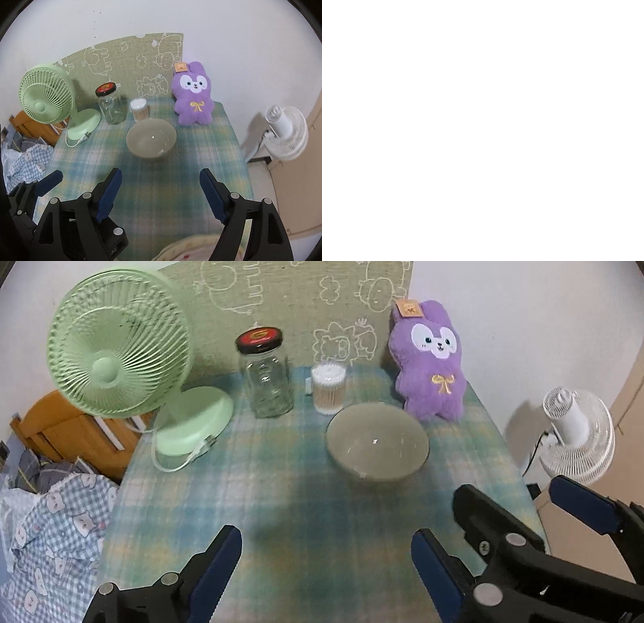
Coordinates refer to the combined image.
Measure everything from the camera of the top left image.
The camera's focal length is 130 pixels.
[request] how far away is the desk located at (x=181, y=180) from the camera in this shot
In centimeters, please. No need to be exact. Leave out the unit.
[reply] 29
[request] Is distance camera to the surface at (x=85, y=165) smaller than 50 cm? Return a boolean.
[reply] true
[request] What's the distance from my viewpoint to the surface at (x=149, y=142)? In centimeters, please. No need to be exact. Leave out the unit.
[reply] 35
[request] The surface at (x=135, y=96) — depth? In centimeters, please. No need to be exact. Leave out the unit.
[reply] 51
